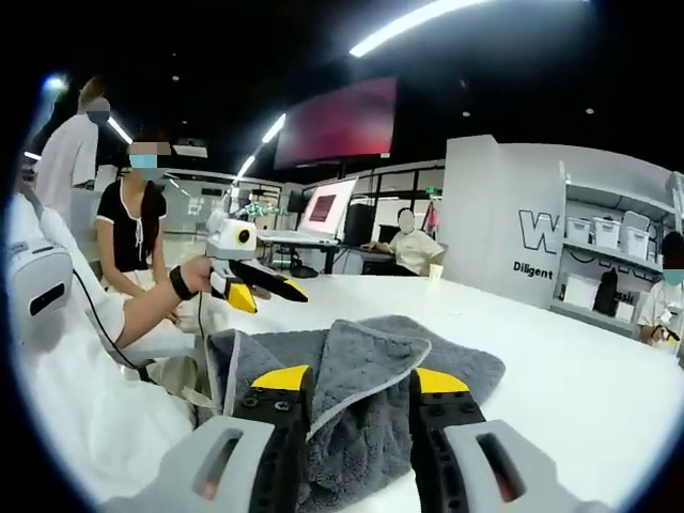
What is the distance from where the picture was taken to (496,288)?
2360 mm

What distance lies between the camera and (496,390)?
0.727 ft

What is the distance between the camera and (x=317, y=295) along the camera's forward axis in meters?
0.56

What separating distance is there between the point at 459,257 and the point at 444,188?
0.98 m

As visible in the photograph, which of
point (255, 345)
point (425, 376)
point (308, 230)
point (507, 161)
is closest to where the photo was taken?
point (425, 376)

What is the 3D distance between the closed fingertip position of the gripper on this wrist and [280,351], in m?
0.17

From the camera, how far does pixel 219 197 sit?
4898 millimetres

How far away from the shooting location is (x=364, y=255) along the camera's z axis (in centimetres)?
241.9

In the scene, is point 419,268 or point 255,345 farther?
point 419,268

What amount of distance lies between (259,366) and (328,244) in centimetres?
59.4

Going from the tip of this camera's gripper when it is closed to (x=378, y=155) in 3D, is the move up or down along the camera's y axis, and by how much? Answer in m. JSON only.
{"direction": "up", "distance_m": 0.409}

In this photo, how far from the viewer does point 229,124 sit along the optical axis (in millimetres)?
2996

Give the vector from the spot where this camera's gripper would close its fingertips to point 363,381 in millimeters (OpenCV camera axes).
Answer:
(-4, 31, 29)

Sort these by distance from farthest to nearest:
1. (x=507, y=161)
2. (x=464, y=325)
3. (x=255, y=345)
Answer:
(x=507, y=161) → (x=464, y=325) → (x=255, y=345)

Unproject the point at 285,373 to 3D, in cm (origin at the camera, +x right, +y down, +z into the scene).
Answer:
(-3.3, 5.0, 9.5)

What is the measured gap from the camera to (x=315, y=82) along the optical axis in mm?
2082

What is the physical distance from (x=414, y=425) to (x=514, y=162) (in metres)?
3.16

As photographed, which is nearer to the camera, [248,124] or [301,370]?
[301,370]

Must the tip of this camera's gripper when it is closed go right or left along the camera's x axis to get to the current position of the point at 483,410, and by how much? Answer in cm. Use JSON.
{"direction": "right", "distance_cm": 13.3}

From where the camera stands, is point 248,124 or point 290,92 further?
point 248,124

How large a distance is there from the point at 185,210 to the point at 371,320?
6130mm

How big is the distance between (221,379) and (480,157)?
3.27 m

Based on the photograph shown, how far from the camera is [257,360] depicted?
0.562 feet

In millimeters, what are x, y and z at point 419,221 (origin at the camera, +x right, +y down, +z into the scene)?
(1211, -849, 4041)

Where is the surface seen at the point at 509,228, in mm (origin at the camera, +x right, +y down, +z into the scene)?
(1865, -471, 2233)

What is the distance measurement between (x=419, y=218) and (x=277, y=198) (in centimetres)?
348.3

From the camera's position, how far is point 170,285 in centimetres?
27.9
